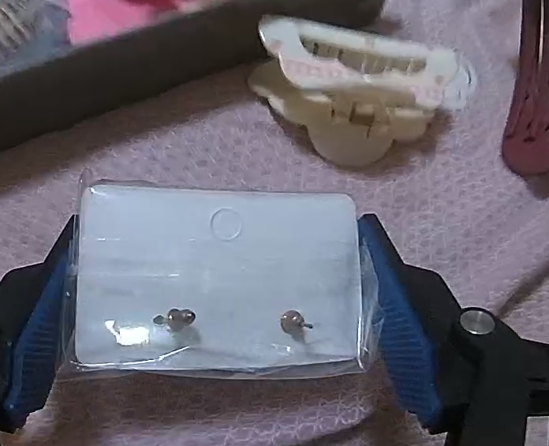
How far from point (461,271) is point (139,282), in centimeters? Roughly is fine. approx. 10 cm
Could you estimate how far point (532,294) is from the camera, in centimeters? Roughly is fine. approx. 15 cm
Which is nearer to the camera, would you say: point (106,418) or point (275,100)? point (106,418)
